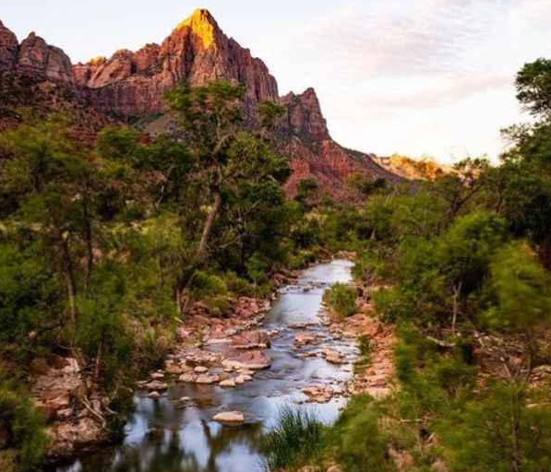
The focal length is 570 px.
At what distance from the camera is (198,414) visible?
1545 cm

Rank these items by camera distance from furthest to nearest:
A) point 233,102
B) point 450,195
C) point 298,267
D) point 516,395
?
point 298,267
point 233,102
point 450,195
point 516,395

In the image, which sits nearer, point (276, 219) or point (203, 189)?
point (203, 189)

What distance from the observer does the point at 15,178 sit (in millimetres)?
13219

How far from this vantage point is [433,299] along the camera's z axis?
1801 centimetres

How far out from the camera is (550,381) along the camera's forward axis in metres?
13.5

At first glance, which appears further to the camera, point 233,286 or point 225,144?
point 233,286

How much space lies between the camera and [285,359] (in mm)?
21588

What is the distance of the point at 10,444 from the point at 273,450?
5597 millimetres

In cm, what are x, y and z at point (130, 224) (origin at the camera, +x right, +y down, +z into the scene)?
(-423, -34, 1634)

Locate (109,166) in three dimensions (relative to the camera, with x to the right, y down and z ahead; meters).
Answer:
(-4.31, -1.81, 14.50)

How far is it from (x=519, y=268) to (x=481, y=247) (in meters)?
5.05

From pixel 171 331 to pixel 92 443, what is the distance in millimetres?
9419

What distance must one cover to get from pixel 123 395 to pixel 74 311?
125 inches

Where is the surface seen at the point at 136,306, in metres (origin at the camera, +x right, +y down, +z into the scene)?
(-5.02, 2.54, 20.19)

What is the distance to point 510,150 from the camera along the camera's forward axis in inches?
906

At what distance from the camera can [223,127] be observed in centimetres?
2875

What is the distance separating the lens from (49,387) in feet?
49.2

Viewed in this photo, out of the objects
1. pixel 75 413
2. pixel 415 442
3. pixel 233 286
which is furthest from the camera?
pixel 233 286

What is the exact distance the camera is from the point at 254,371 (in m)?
19.8

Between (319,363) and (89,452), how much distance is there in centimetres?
1034

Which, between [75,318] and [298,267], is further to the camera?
[298,267]

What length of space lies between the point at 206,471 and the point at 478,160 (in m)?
15.2
